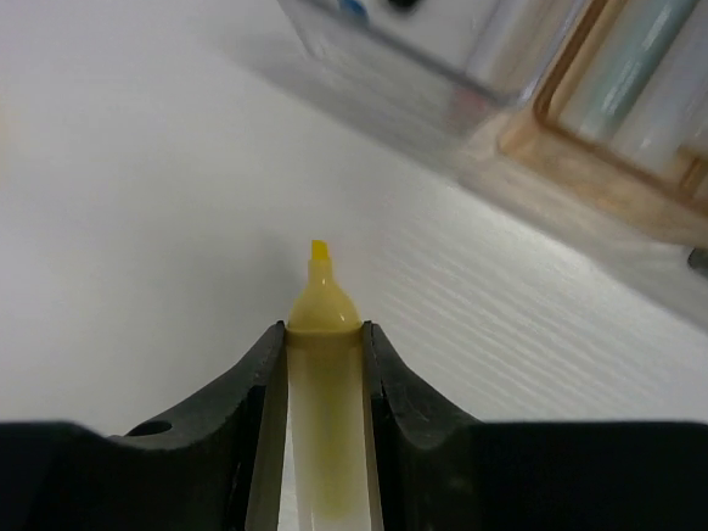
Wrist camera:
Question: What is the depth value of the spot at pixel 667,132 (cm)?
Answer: 15.1

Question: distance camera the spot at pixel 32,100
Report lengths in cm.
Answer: 18.1

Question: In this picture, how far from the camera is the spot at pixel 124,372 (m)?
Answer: 0.190

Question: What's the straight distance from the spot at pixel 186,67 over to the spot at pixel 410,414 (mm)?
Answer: 156

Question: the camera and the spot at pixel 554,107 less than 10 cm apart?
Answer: No

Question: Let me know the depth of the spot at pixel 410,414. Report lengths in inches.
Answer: 3.1

